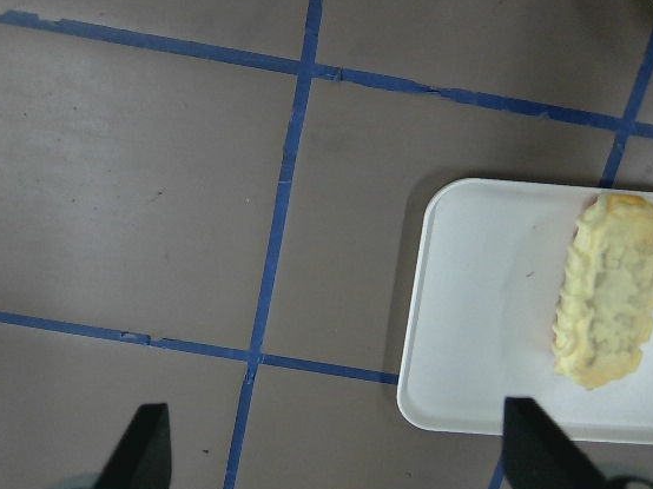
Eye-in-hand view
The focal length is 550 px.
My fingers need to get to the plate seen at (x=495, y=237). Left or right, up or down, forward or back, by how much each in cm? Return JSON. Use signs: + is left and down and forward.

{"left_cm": -14.4, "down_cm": -1.1, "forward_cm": 26.7}

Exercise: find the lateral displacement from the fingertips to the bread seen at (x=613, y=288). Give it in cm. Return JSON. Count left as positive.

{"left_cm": -21.6}

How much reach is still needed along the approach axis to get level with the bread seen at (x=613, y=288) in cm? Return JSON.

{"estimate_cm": 22.9}

